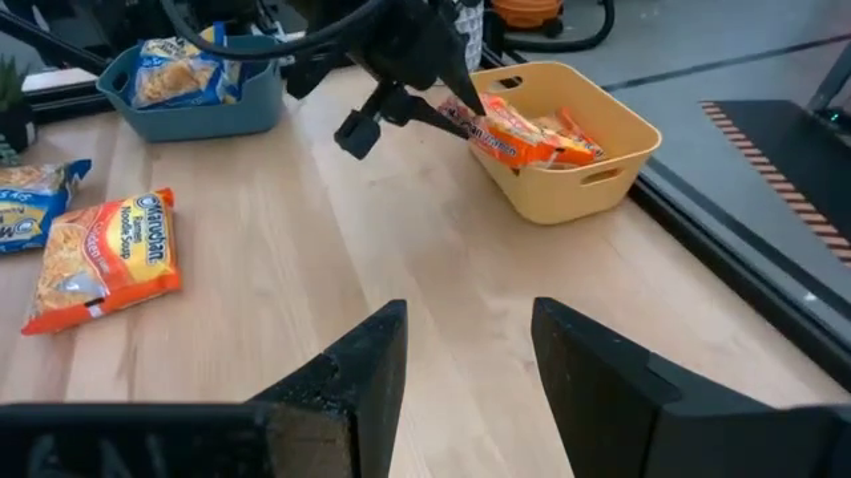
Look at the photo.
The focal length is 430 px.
The yellow bin at column 553, row 197 appears at a camera distance of 387 mm.
In the gripper's forward direction, the gap from the tips to the orange-and-yellow crinkly plastic Maruchan packet at column 111, row 258 measures 243 mm.
Measured sideways from the fingers, the position of the yellow bin at column 553, row 197 is 102 mm to the right.
The orange-and-yellow crinkly plastic Maruchan packet at column 111, row 258 lies to the gripper's left.
